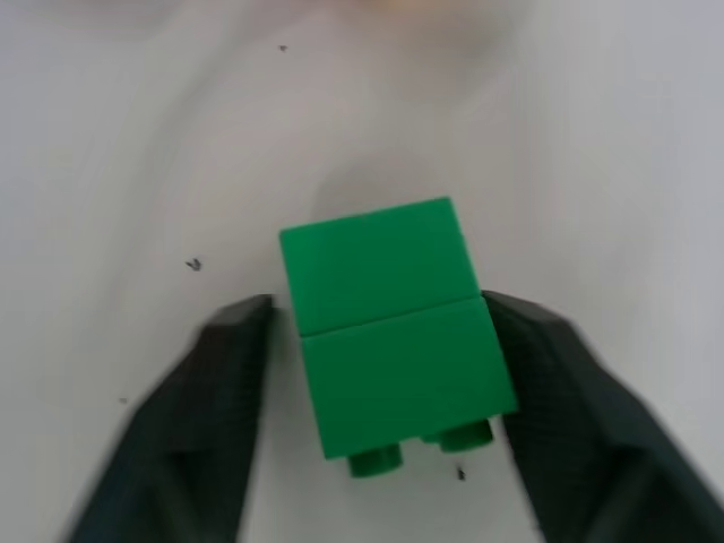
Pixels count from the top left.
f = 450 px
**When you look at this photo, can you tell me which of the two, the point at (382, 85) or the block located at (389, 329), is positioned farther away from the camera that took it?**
The point at (382, 85), it's more distant.

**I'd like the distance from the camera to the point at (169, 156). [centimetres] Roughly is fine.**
About 11 cm from the camera.

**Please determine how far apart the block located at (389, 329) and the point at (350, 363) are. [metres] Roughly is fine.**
Straight line: 0.01 m.

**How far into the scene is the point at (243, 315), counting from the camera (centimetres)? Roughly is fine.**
Roughly 9 cm from the viewpoint.

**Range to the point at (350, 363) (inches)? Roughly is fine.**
Roughly 3 in.

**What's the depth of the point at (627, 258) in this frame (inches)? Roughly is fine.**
About 4 in.

